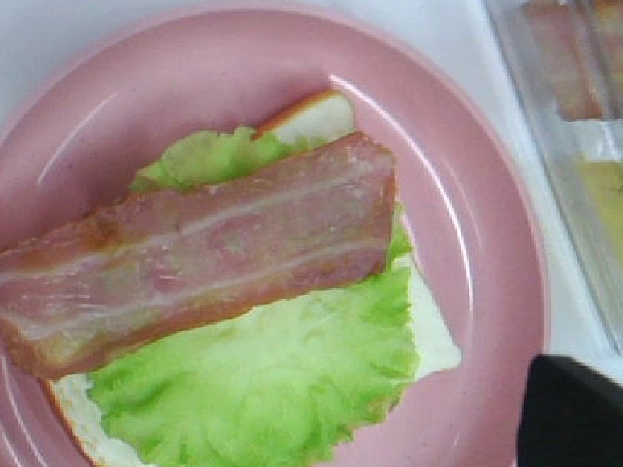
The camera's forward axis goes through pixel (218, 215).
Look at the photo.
Compute the position of the bacon strip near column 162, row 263 relative to the camera in inches. Axis convention: x forward, y left, z up.
[8.9, 0.7, -0.6]
Write the position of the sandwich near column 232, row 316 relative to the camera as x, y, z, in inches, using the axes x forward, y left, z up.
[9.3, -0.2, -1.2]
